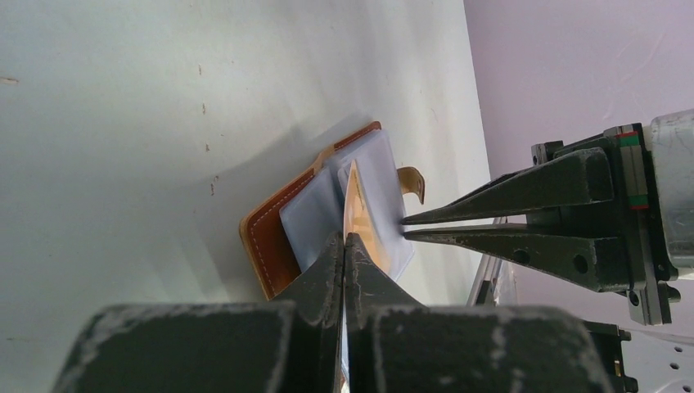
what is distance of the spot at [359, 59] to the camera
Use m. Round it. Somewhere near 0.24 m.
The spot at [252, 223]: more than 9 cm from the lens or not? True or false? true
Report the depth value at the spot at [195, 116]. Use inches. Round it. 5 in.
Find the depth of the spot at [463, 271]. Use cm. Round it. About 42 cm from the camera.
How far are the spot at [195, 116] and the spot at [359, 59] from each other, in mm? ~138 mm
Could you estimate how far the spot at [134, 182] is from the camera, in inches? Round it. Around 4 in.
